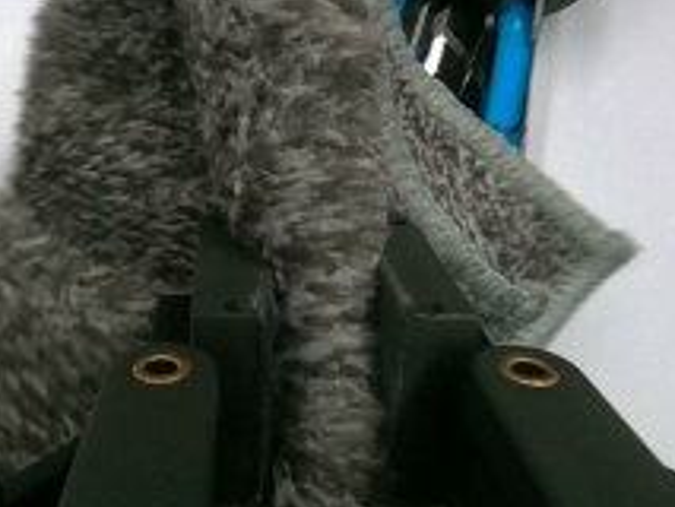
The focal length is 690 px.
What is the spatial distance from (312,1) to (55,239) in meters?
0.055

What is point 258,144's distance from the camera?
0.082 m

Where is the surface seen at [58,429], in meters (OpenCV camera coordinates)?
(-0.038, 0.024, 0.090)

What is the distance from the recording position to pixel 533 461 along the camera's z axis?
0.195ft

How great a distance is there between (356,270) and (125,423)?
1.34 inches

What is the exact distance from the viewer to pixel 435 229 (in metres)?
0.100

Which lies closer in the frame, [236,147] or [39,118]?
[236,147]

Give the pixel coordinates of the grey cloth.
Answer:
[204,118]

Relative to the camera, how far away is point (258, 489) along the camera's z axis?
3.17 inches

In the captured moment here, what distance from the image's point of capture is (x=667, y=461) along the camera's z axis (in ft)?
0.479

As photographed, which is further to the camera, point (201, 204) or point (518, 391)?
point (201, 204)

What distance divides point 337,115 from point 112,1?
0.130ft

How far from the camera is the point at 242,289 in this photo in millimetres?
76

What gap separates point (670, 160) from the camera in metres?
0.177

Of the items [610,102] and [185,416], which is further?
[610,102]

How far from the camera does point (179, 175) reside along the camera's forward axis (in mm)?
101

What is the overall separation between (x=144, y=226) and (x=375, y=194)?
0.038 metres

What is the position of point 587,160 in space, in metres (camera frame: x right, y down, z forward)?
(0.059, -0.023, 0.172)
